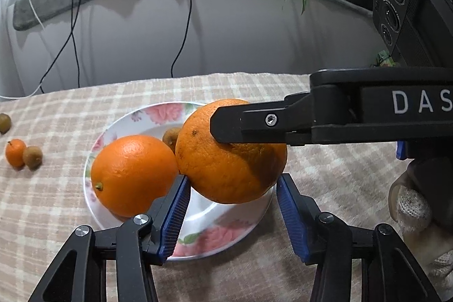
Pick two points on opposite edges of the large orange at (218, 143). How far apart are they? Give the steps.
Physical size ~ 6.5 cm
Opposite edges: (192, 114), (263, 193)
Size in pixels = sqrt((263 - 192)**2 + (193 - 114)**2) = 106 px
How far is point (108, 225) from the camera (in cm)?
12.1
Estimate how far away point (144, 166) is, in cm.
13.0
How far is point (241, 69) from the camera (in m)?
0.550
